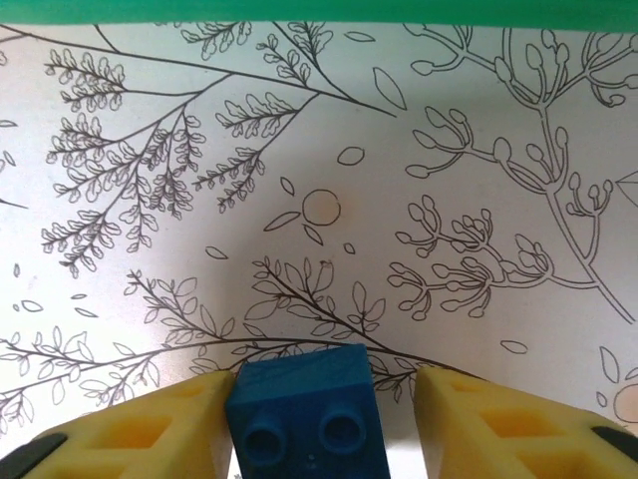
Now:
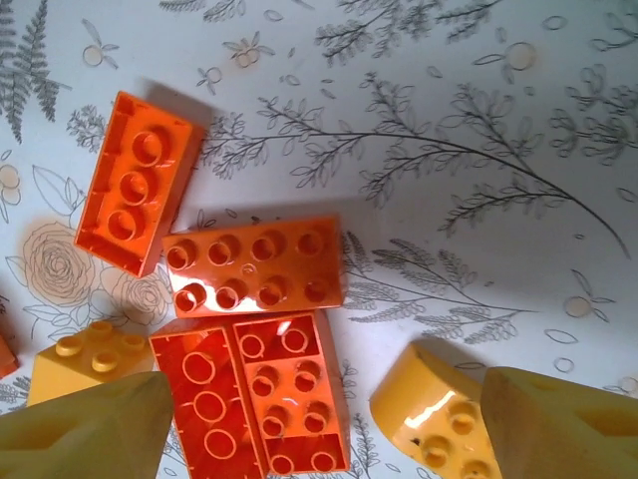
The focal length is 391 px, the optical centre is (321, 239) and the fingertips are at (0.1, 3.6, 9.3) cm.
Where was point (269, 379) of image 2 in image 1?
out of view
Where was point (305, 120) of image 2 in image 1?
[68, 353]
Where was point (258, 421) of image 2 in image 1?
out of view
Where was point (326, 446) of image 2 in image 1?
out of view
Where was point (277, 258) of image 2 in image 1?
out of view
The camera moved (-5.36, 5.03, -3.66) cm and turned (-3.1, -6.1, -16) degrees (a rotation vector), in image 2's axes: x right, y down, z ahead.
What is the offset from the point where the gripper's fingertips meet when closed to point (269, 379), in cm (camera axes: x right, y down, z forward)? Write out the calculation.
In image 1: out of view, so can't triangulate
Depth by eye ≈ 13.8 cm
Right of the camera = (x − centre x) × depth ÷ focal length = (269 − 321) × 13.8 ÷ 391 = -1.8 cm
Down from the camera = (y − centre y) × depth ÷ focal length = (379 − 239) × 13.8 ÷ 391 = 4.9 cm
From the fingertips = (right, down, depth) − fingertips = (-1.8, 4.9, 13.8) − (0.1, 3.6, 9.3) = (-1.9, 1.3, 4.5) cm
Would closing now pinch that exact spot? no
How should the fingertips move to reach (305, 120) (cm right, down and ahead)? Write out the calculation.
In image 1: (68, 353)
Lens distortion: small
Corrected for the turn = (68, 353) rotated by (3.1, 6.1, 16) degrees = (108, 261)
Disparity in x = 108 − 305 = -197 px
Pixels from centre = 108 − 321 = -213 px
Depth = (focal length × move right − pixels from centre × move ahead) ÷ disparity = (391 × (-5.36) − (-213) × (-3.66)) ÷ (-197) = (-2095.76 − 779.58) ÷ (-197) = -2875.34 ÷ (-197) = 14.6 cm
Right of the camera = (x − centre x) × depth ÷ focal length = (305 − 321) × 14.6 ÷ 391 = -0.6 cm
Down from the camera = (y − centre y) × depth ÷ focal length = (120 − 239) × 14.6 ÷ 391 = -4.4 cm
From the fingertips = (right, down, depth) − fingertips = (-0.6, -4.4, 14.6) − (0.1, 3.6, 9.3) = (-0.7, -8.0, 5.3) cm
Would closing now pinch that exact spot? no
